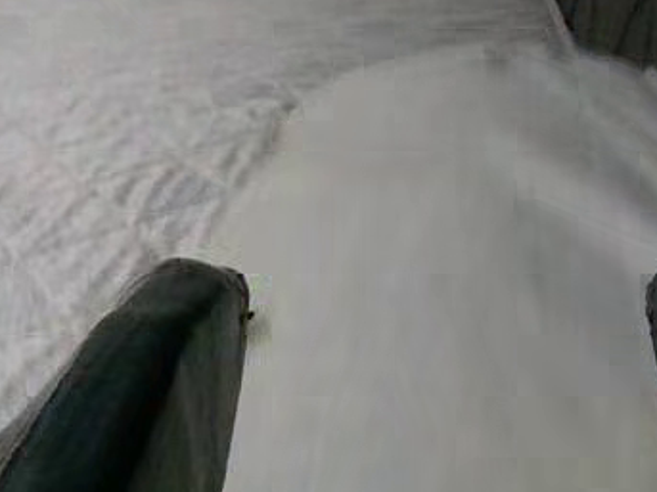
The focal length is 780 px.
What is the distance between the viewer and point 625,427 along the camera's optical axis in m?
0.232

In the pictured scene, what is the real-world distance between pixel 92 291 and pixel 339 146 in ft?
0.912

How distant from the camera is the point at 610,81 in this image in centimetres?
47.3

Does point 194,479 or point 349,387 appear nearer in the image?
point 194,479

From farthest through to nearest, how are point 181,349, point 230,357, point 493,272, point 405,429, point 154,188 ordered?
point 154,188 > point 493,272 > point 405,429 > point 230,357 > point 181,349

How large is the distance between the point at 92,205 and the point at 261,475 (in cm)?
50.6

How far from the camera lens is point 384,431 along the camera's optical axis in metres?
0.249

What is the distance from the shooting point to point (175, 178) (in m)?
0.747

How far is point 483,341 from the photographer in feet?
0.880

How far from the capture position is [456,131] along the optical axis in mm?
422

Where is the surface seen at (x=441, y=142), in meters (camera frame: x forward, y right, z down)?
(0.413, 0.061, -0.055)

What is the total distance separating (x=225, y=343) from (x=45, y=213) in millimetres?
650

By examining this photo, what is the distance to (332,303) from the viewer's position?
1.031ft

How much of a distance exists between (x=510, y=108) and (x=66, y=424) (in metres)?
0.404

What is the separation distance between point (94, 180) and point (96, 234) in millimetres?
99

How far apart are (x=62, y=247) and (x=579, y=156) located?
441 millimetres

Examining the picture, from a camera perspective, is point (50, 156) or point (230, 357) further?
point (50, 156)

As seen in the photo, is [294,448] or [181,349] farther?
[294,448]

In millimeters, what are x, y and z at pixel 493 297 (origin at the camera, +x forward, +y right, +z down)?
(285, 61, 19)

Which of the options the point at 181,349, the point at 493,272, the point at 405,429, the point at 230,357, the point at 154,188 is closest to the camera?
the point at 181,349

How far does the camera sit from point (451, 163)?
0.390 metres

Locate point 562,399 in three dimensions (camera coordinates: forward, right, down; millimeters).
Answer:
(245, 75, 49)

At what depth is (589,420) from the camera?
237 millimetres
